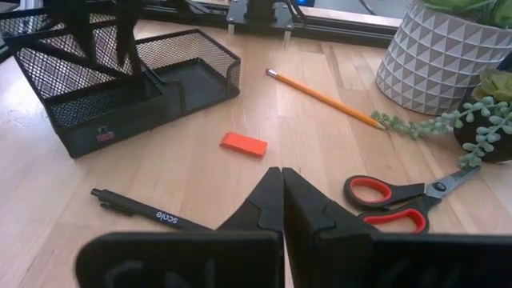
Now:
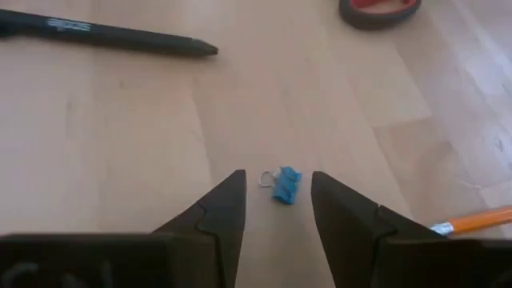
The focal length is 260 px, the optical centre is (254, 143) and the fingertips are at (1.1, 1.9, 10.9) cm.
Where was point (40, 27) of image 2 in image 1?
[151, 216]
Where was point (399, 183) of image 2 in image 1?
out of view
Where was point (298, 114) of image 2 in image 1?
out of view
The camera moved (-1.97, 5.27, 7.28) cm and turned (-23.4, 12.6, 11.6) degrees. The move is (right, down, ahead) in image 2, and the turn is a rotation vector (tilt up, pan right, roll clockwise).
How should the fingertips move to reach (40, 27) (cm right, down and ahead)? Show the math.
In image 1: (151, 216)
Lens distortion: small
With the camera's turn undone = (151, 216) rotated by (23.4, -12.6, -11.6) degrees = (92, 137)
Disparity in y = 137 − 27 = 110 px
Pixels from centre = 137 − 143 = -6 px
Depth = (focal length × move down − pixels from centre × move ahead) / disparity = (260 × 5.27 − (-6) × 7.28) / 110 = (1370.2 − (-43.68)) / 110 = 1413.88 / 110 = 12.9 cm
Right of the camera ≈ -10.8 cm
Down from the camera ≈ -5.8 cm
Offset = (right, down, depth) − fingertips = (-10.8, -5.8, 12.9) − (1.1, 1.9, 10.9) = (-11.9, -7.7, 2.0) cm
Between the fingers? no
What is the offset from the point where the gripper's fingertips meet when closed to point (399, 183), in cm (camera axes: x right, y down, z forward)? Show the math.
In image 1: out of view, so can't triangulate
Depth by eye ≈ 13.6 cm
Right of the camera = (x − centre x) × depth / focal length = (399 − 254) × 13.6 / 260 = 7.6 cm
Down from the camera = (y − centre y) × depth / focal length = (183 − 143) × 13.6 / 260 = 2.1 cm
Offset = (right, down, depth) − fingertips = (7.6, 2.1, 13.6) − (1.1, 1.9, 10.9) = (6.5, 0.2, 2.7) cm
Between the fingers? no
